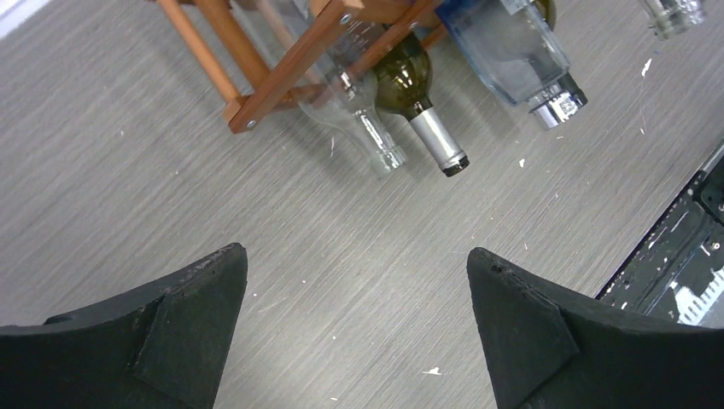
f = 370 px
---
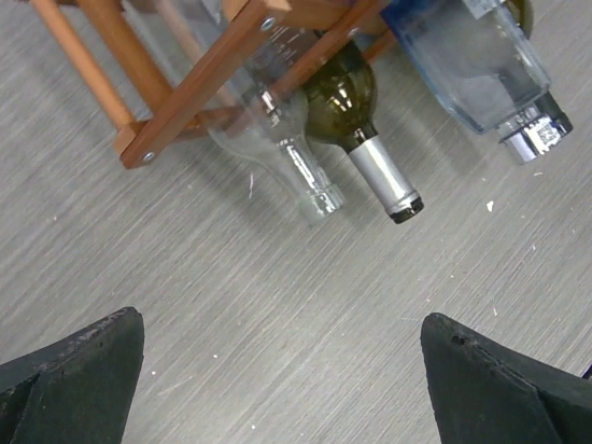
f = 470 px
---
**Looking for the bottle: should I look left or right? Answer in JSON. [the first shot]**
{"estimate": "right"}

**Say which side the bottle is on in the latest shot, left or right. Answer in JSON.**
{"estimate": "right"}

